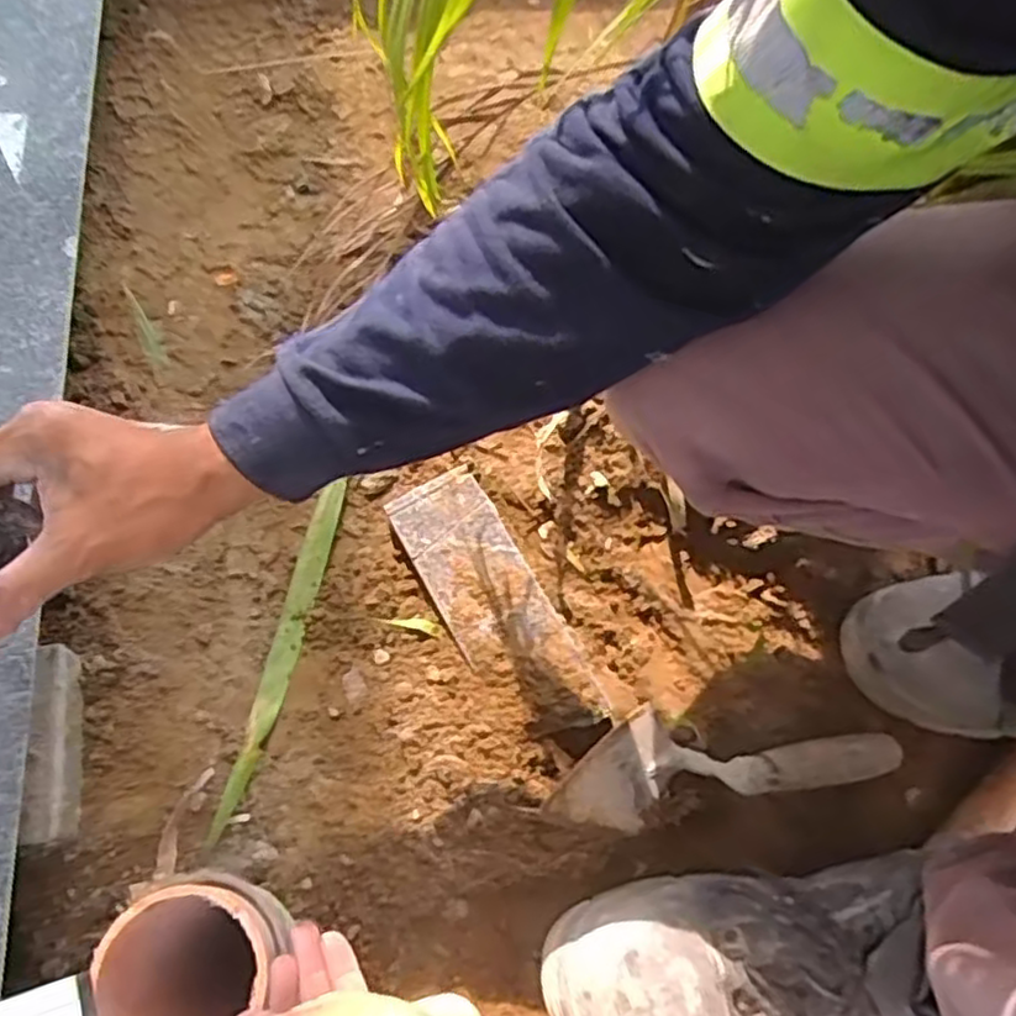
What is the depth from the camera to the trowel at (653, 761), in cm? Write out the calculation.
Opposite edges: (544, 812), (884, 733)
Real size across the line of sight: about 22.3 cm
Apparent size = sqrt((884 - 544)^2 + (812 - 733)^2) = 349 px
Focal length: about 810 px
Depth = focal length * real size / apparent size = 810 * 22.3 / 349 = 51.8 cm
